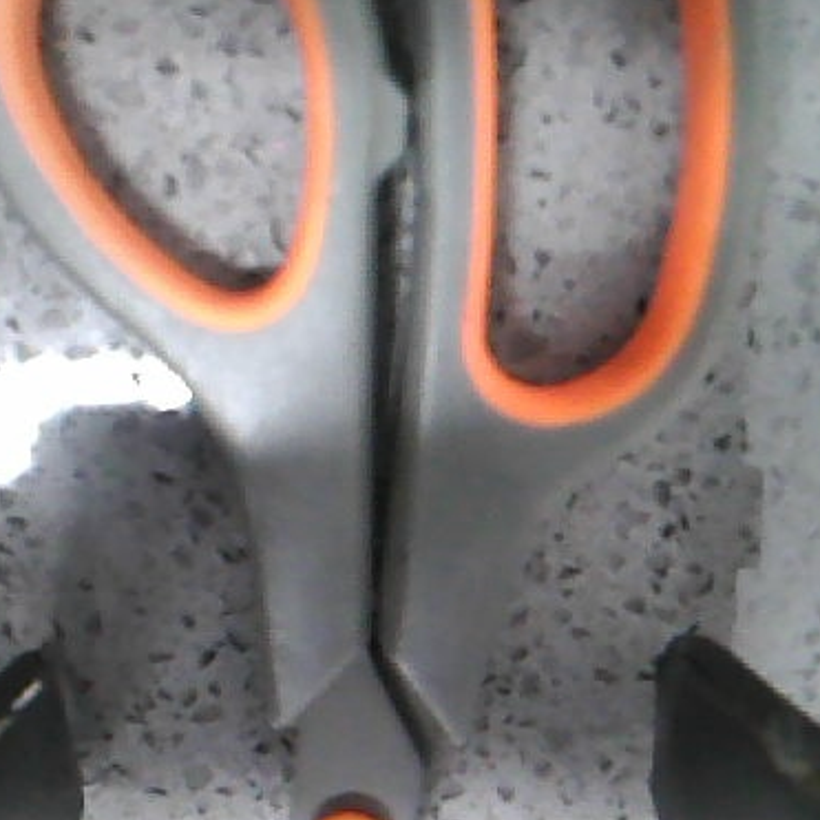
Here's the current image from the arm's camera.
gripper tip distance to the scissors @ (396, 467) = 1 in
